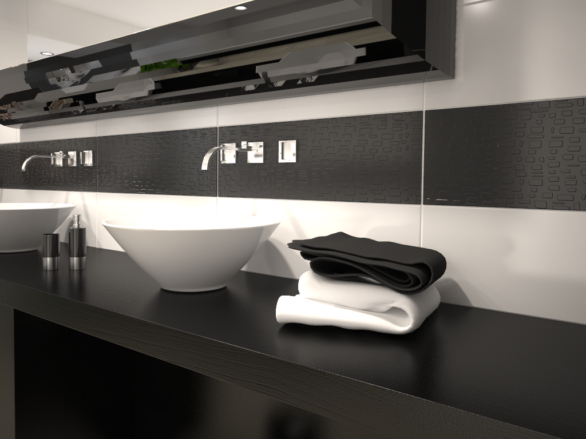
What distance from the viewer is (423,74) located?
1.40 m

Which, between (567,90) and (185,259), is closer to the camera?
(567,90)

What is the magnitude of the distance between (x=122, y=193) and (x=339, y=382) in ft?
5.88

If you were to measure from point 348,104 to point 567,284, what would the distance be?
82 cm

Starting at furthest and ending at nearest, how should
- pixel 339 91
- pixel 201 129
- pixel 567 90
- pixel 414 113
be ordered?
pixel 201 129 > pixel 339 91 > pixel 414 113 > pixel 567 90

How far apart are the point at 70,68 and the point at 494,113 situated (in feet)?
5.72

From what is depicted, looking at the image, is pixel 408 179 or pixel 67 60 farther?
pixel 67 60

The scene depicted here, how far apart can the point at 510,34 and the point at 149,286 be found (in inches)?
51.0

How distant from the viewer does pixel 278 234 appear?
183cm

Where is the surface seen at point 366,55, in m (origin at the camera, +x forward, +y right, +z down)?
(1.39, 0.20, -0.40)

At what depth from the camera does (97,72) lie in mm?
2079

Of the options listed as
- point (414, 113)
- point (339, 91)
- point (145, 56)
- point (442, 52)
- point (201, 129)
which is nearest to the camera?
point (442, 52)

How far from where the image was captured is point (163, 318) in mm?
1261

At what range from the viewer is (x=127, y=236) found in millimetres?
1427

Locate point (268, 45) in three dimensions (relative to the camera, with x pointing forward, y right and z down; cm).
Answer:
(154, -7, -48)

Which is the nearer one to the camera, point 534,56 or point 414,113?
point 534,56

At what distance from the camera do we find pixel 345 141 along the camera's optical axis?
5.42 ft

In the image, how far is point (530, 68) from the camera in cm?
131

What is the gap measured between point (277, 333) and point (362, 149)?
27.8 inches

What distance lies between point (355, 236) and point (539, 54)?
28.9 inches

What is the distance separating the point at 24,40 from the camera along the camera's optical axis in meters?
2.40

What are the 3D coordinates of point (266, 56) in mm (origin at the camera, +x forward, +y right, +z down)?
(1563, -80, -450)

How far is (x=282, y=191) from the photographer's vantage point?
1813mm
